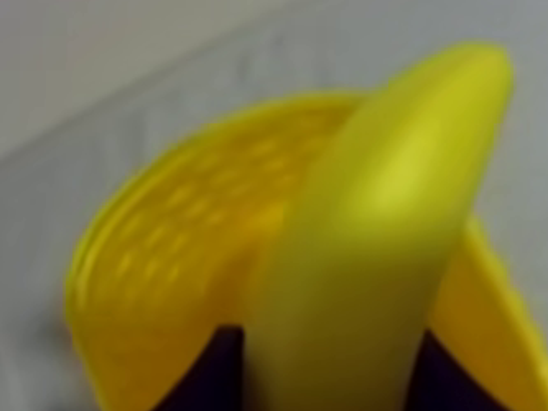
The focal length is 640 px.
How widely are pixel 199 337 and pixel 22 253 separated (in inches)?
6.39

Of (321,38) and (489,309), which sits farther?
(321,38)

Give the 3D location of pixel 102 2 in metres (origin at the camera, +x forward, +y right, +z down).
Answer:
(0.385, -0.111, -0.131)

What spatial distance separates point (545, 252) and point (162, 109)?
0.275 m

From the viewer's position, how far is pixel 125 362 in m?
0.309

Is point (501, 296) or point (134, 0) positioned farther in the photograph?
point (134, 0)

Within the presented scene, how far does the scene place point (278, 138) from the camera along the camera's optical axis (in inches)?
12.49

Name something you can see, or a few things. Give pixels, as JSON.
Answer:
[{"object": "banana", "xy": [374, 226]}]

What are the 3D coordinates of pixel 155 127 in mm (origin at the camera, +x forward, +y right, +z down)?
(443, -84, -55)

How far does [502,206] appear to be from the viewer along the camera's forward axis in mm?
372

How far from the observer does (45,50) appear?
40.1cm

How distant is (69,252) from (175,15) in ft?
0.588

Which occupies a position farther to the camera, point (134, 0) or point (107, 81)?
point (107, 81)

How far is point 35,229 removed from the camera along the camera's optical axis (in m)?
0.445

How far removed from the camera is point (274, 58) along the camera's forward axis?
17.36 inches

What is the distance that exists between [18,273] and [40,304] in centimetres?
3.2

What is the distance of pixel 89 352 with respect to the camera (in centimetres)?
28.8

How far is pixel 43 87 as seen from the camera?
430mm
